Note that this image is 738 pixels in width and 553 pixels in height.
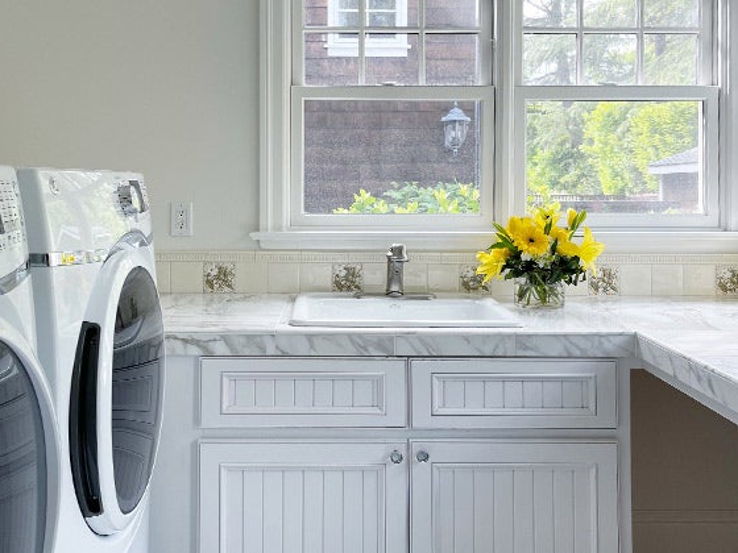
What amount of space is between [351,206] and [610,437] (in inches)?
43.8

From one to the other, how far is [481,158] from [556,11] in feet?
1.70

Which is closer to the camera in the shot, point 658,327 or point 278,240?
point 658,327

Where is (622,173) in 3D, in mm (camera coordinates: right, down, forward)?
(788, -322, 2706)

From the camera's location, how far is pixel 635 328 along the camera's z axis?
6.58ft

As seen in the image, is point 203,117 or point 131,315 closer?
point 131,315

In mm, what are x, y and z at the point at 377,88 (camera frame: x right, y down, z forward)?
(26, -580, 2656)

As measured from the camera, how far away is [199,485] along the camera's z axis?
195 cm

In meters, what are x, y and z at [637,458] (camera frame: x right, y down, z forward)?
(0.81, 0.55, 2.64)

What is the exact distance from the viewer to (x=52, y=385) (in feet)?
3.79

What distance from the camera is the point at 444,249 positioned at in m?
2.65

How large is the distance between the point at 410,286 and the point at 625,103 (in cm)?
88

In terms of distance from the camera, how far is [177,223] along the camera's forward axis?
262 centimetres

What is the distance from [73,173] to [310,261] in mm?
1381

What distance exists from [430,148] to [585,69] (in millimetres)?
540

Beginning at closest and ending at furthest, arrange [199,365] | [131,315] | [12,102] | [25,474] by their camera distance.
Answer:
[25,474]
[131,315]
[199,365]
[12,102]

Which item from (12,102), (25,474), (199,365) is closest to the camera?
(25,474)

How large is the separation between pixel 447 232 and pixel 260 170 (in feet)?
1.97

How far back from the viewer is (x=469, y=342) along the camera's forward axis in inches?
76.6

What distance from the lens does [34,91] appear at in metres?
2.59

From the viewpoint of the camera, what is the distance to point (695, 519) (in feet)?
8.72

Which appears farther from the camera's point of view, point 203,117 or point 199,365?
point 203,117

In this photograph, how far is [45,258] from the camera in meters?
1.15
